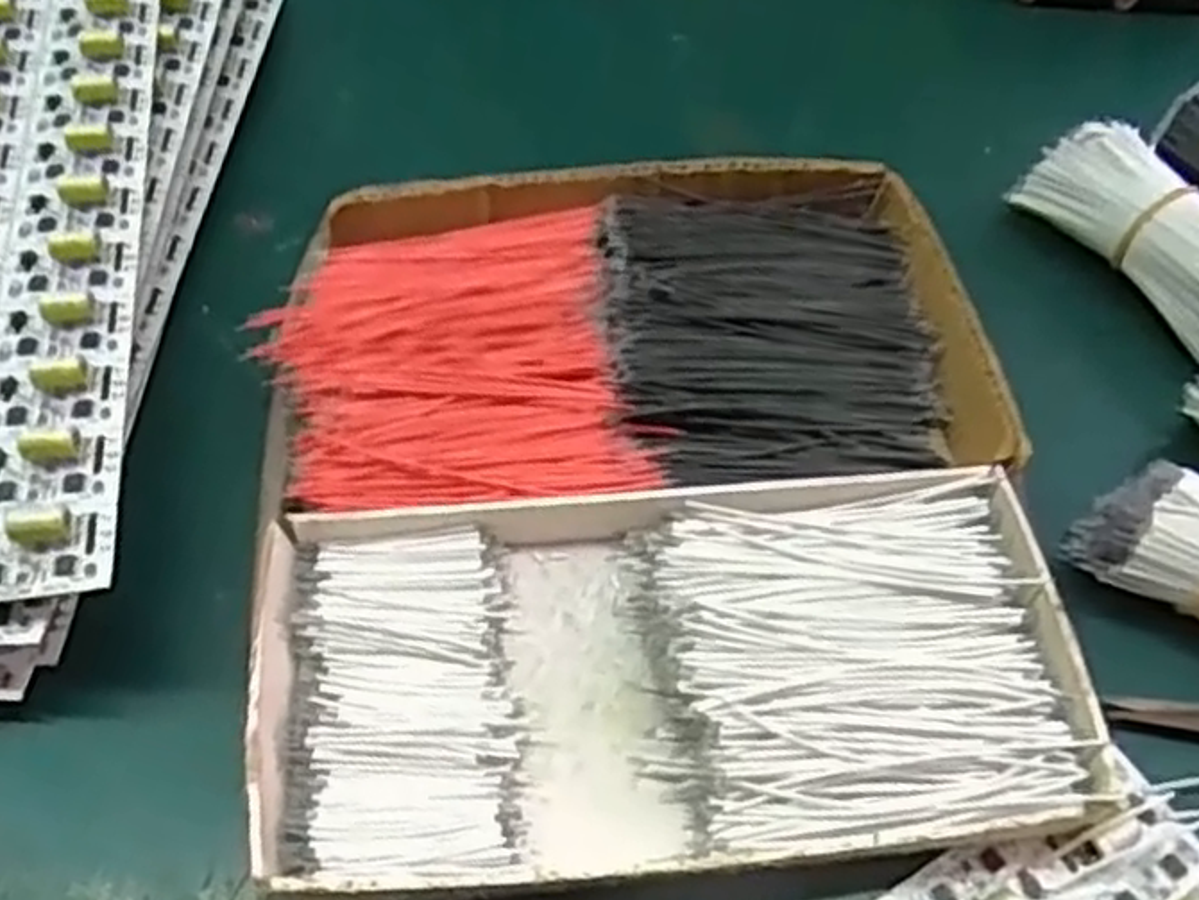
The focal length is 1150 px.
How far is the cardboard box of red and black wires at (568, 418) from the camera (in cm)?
33.1
